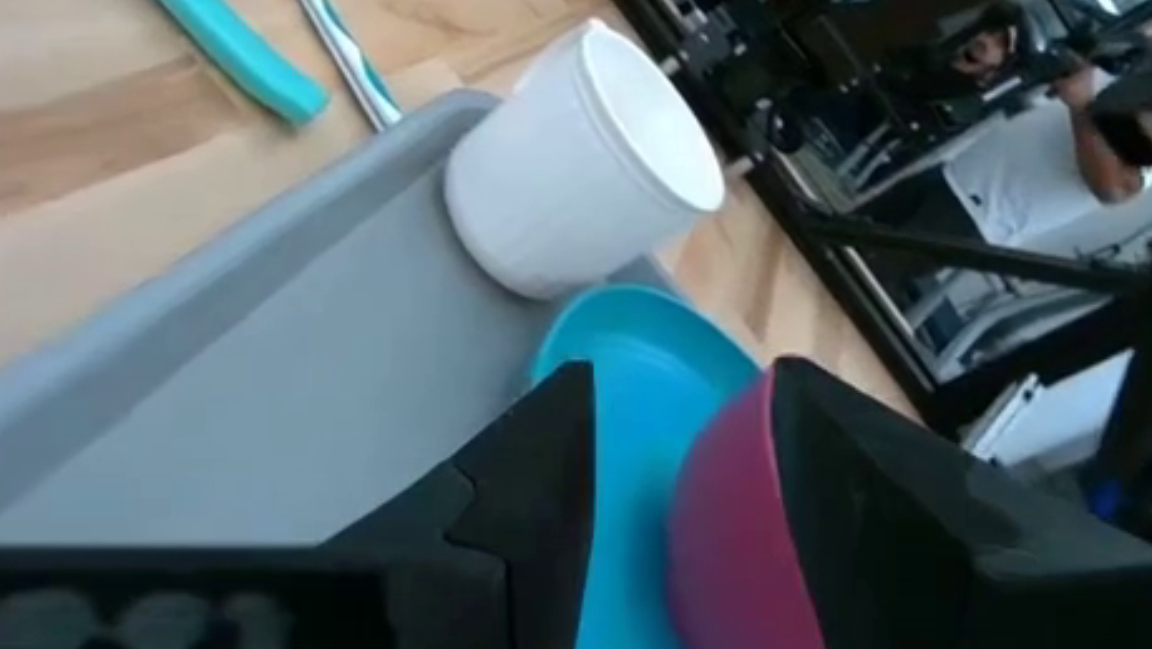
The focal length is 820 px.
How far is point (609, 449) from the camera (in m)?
0.330
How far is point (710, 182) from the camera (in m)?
0.326
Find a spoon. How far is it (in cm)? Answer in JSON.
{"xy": [275, 84], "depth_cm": 27.9}
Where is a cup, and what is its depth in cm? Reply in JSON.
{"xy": [582, 172], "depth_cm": 29.4}
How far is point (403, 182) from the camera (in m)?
0.317
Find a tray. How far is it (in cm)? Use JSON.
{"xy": [288, 376], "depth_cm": 23.5}
